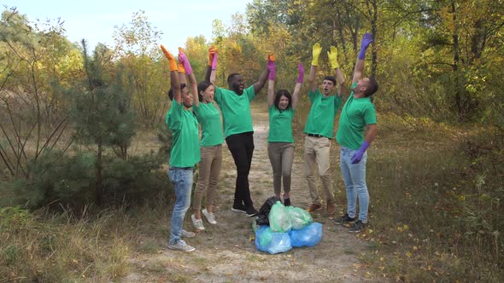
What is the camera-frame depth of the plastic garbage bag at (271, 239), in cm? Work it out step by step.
Opposite edges: (255, 235), (292, 247)
Actual size across the line of sight ≈ 39.1 cm
Size in pixels = √((292 − 255)² + (247 − 235)²) = 39 px
Focal length ≈ 380 px
Distance from the camera = focal length × actual size ÷ size in pixels = 380 × 39.1 ÷ 39 = 381.0 cm
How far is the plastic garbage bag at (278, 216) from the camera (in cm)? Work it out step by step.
Opposite edges: (280, 201), (280, 232)
Actual size across the line of sight ≈ 32.1 cm
Size in pixels = 232 − 201 = 31 px
Distance from the camera = focal length × actual size ÷ size in pixels = 380 × 32.1 ÷ 31 = 393.5 cm
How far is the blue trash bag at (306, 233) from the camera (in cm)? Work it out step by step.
Opposite edges: (289, 234), (322, 234)
Actual size across the line of sight ≈ 34.5 cm
Size in pixels = 322 − 289 = 33 px
Distance from the camera = focal length × actual size ÷ size in pixels = 380 × 34.5 ÷ 33 = 397.3 cm
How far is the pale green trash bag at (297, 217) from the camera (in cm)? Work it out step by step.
Opposite edges: (291, 205), (298, 229)
Actual size across the line of sight ≈ 26.6 cm
Size in pixels = √((298 − 291)² + (229 − 205)²) = 25 px
Distance from the camera = focal length × actual size ÷ size in pixels = 380 × 26.6 ÷ 25 = 404.3 cm
